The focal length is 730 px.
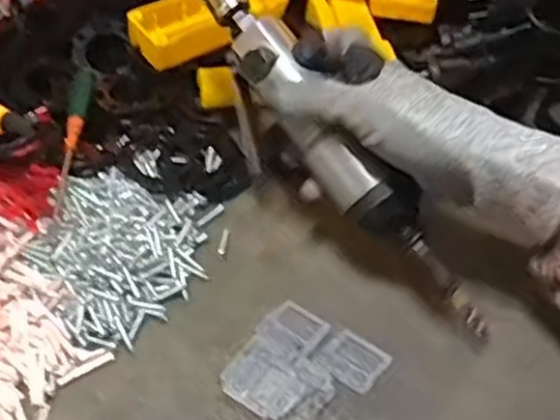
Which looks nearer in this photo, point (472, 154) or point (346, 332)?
point (472, 154)

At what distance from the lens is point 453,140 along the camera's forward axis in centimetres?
36.2

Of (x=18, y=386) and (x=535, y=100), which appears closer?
(x=18, y=386)

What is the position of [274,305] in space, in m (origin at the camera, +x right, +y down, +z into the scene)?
(-0.004, 0.056, 0.433)

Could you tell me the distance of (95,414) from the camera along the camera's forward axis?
1.270 ft

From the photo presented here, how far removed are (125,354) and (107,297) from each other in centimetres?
3.6

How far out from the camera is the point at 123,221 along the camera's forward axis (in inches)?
17.50

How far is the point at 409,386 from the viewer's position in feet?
1.303

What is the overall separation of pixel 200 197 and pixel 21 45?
18.8cm

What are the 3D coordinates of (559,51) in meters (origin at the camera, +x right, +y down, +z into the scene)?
(0.195, -0.111, 0.527)

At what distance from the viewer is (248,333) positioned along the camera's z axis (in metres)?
0.420

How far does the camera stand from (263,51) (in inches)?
16.36

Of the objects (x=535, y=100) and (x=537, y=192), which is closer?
(x=537, y=192)

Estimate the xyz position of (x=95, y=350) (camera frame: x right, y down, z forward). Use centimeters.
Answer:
(-10.4, 8.0, 40.7)

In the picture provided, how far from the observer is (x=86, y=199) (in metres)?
0.461

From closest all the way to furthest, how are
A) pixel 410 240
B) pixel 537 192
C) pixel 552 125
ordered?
pixel 537 192, pixel 410 240, pixel 552 125

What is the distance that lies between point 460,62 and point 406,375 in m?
0.242

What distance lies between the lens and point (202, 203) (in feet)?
1.562

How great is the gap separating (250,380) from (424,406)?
9.3 centimetres

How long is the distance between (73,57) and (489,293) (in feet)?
1.110

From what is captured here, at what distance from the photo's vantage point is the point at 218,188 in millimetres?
481

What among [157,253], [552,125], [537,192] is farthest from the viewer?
[552,125]

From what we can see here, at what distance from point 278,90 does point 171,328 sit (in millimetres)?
150
